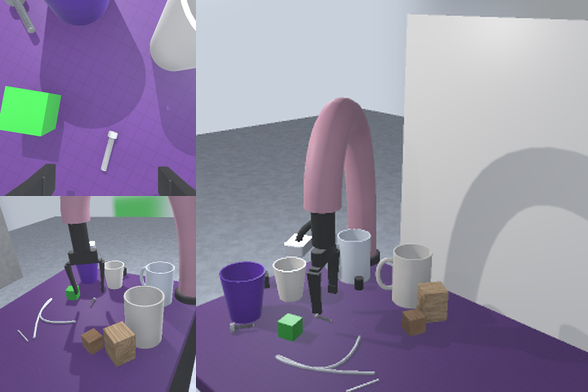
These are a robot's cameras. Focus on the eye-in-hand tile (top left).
The distance from the camera to the bolt at (108,149) comes out to 5.5 inches.
The nearer to the camera, of the cube at (28,111) and the surface at (29,15), is the cube at (28,111).
As far as I can tell, the surface at (139,176) is 5.7 inches from the camera.
The surface at (20,25) lies at roughly 6.1 inches from the camera.
The distance between the lens and the surface at (146,181) is 5.7 inches.
From where the picture was taken, the surface at (56,84) is about 6.0 inches away.
